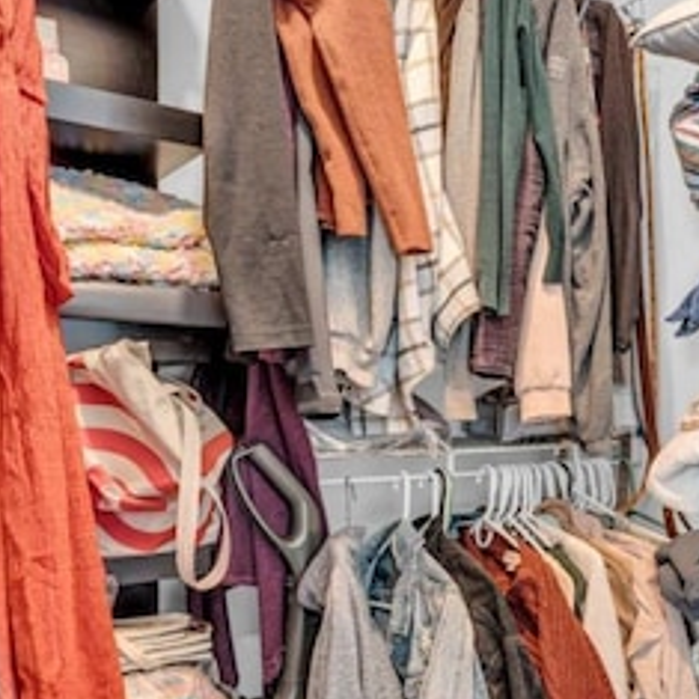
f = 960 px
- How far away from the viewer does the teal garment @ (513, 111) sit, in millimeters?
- 1385 mm
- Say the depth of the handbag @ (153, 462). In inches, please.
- 42.1 in
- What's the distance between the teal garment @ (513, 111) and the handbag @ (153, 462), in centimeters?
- 71.3 cm
